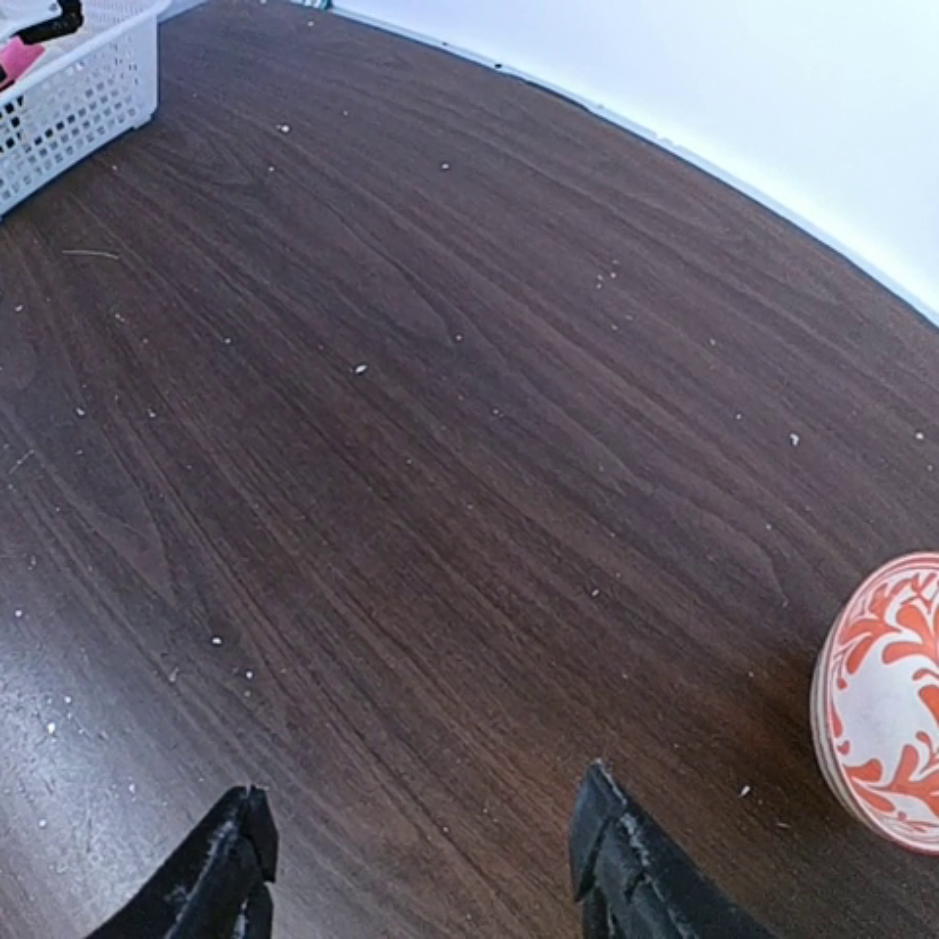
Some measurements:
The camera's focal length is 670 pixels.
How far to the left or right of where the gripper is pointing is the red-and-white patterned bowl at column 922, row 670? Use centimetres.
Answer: 21.6 centimetres right
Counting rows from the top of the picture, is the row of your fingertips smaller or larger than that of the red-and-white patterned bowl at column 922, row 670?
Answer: Larger
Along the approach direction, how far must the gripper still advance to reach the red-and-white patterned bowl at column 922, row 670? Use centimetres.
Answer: Approximately 10.2 centimetres
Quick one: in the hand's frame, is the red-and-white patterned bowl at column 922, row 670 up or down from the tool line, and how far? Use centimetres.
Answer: 8.0 centimetres down
